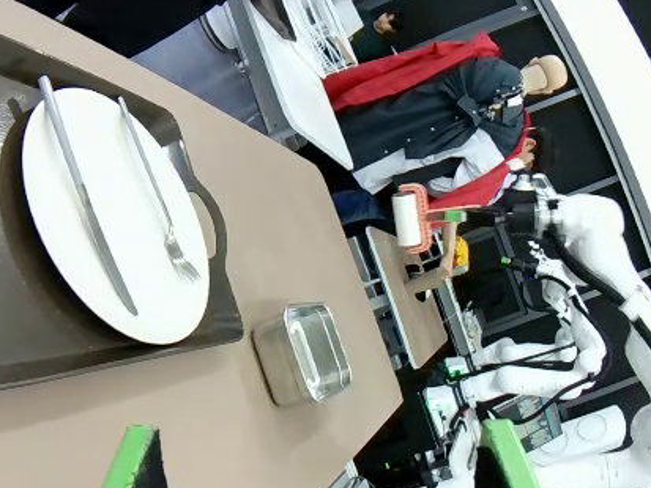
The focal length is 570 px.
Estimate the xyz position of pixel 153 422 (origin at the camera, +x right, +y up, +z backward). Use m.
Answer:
(-0.148, -0.153, -0.461)

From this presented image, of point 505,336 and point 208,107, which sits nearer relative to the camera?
point 208,107

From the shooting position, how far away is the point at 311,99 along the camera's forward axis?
65.49 inches

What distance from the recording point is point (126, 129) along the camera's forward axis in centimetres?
56.3

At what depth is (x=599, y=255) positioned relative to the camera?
0.960 meters

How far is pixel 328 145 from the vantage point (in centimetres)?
168.6

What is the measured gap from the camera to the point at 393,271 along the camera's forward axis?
237.1 centimetres

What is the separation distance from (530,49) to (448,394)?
3804mm

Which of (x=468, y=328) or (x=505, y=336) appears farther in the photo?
(x=505, y=336)

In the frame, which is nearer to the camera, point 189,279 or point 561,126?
point 189,279

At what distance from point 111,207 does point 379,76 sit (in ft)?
5.823

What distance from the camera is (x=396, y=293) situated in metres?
2.275

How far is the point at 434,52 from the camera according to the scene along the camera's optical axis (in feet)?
6.787

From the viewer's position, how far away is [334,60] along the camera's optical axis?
90.29 inches

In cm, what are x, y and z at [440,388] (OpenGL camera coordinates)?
(46.0, -57.0, -220.2)

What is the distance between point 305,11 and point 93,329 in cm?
181.2

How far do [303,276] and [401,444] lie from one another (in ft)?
4.460

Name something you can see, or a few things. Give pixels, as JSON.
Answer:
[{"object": "pan", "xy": [303, 351]}]
